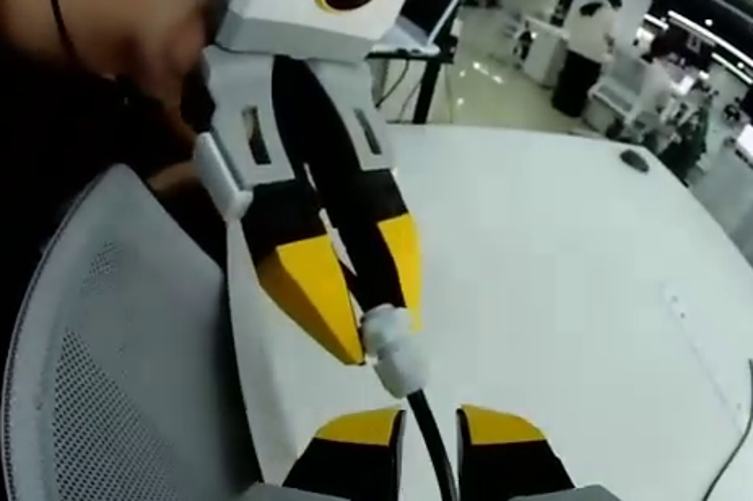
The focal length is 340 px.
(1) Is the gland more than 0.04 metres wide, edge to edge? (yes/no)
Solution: no
